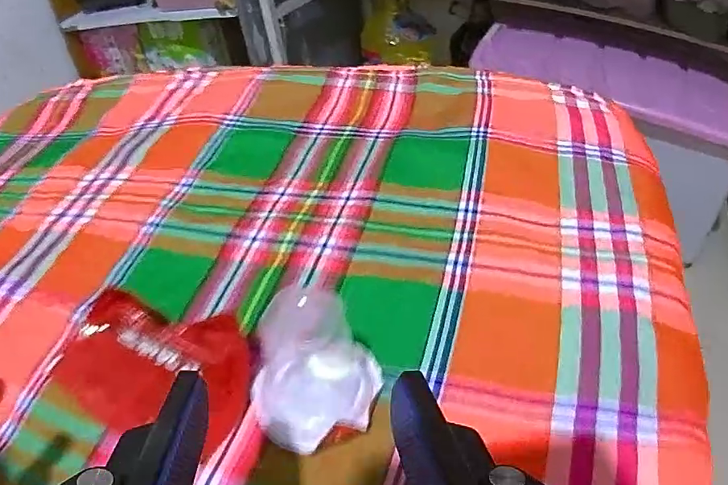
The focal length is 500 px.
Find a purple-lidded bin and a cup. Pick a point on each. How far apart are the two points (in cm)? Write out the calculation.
Purple-lidded bin: at (620, 84), depth ≈ 65.0 cm
Cup: at (314, 374), depth ≈ 16.0 cm
Gap in the image plane ≈ 62.3 cm
Depth gap = 65.0 - 16.0 = 49.0 cm
Total distance = √(gap in the image plane² + depth gap²) = √(62.3² + 49.0²) = 79.3 cm
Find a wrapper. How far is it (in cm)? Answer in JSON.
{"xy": [154, 358], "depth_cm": 20.1}
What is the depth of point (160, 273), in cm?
24.0
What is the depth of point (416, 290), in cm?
20.2
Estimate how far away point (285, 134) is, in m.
0.306
